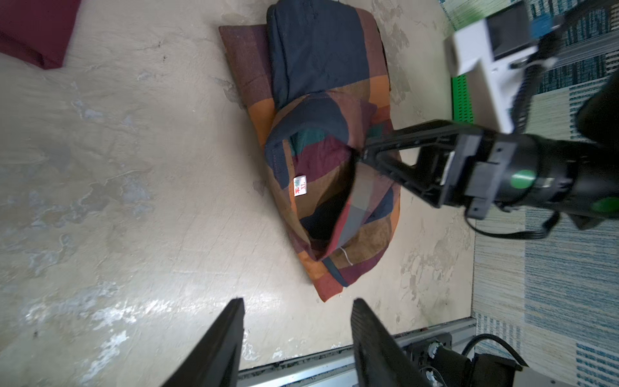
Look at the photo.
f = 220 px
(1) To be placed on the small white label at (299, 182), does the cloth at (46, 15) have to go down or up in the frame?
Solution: Down
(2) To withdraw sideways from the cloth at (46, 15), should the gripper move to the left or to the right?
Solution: Right
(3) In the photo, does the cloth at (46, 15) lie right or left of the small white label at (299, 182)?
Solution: Left
